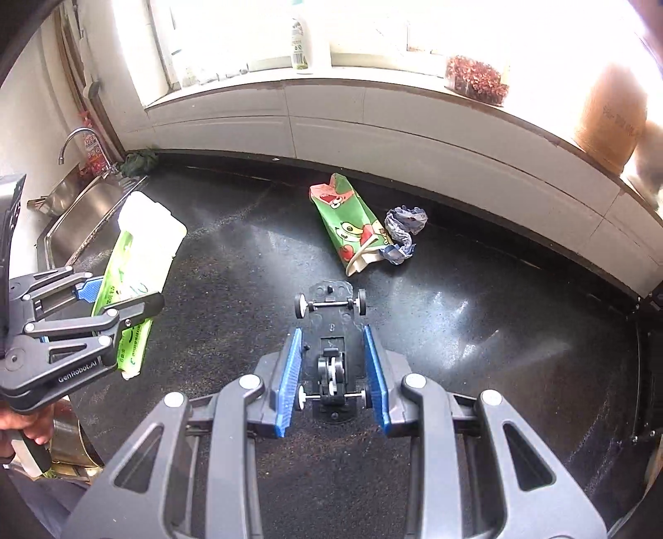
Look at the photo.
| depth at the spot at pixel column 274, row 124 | 32.8 cm |
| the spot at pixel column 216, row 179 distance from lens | 43.5 cm |
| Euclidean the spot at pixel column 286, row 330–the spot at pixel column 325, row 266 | 8.7 cm |
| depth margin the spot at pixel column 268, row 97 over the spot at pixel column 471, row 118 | 8.9 cm |
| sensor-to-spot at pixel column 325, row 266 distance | 29.6 cm |
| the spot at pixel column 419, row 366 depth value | 22.1 cm |
